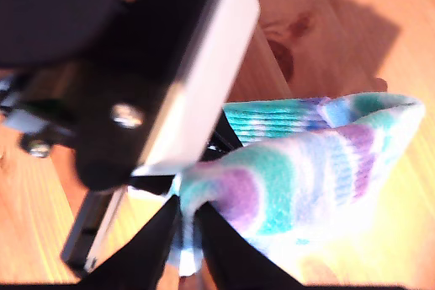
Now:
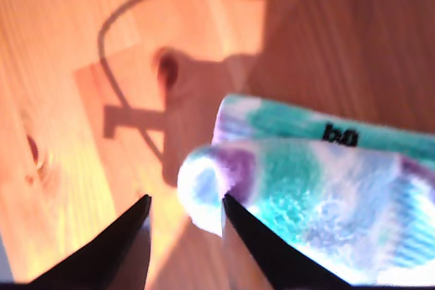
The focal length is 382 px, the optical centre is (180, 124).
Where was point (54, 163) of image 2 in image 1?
[11, 154]
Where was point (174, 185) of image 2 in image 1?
hidden
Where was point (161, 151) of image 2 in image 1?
hidden
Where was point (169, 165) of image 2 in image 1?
hidden
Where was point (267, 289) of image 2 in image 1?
on the gripper
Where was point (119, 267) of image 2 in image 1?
on the gripper
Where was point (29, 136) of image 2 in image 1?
out of view
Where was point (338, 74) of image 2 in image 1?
hidden
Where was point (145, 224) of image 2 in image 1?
on the gripper
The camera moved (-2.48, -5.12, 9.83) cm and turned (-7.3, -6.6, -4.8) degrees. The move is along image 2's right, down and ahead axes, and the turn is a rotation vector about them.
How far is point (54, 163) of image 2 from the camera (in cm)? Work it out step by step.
Match in image 1: (11, 154)
Lens distortion: small
With the camera's turn undone = (11, 154) rotated by (7.3, 6.6, 4.8) degrees = (61, 93)
Shift in y = 93 - 163 = -70 px
Pixels from centre = 93 - 124 = -31 px
Depth = (focal length × move down - pixels from centre × move ahead) / shift = (382 × (-5.12) - (-31) × 9.83) / (-70) = (-1955.84 - (-304.73)) / (-70) = -1651.11 / (-70) = 23.6 cm
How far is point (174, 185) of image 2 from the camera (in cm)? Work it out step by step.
Match in image 1: hidden, so can't triangulate
Depth by eye ≈ 20.8 cm
